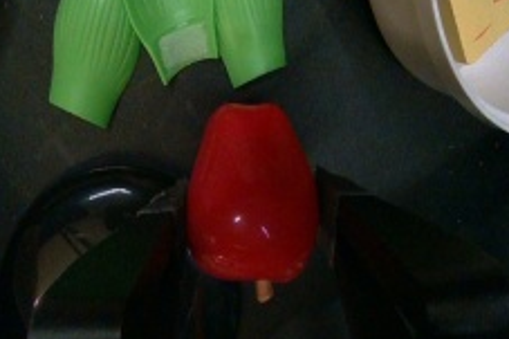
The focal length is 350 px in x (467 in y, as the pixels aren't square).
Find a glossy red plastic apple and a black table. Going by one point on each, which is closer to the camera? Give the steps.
Glossy red plastic apple: pixel (252, 196), depth ~ 11.2 cm
Black table: pixel (14, 147), depth ~ 14.6 cm
Comparison: 11.2 < 14.6
Answer: glossy red plastic apple
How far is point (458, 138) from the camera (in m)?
0.172
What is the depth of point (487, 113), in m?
0.112
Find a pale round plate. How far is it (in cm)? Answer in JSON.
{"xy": [398, 1], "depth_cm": 12.0}
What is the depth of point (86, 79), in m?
0.134
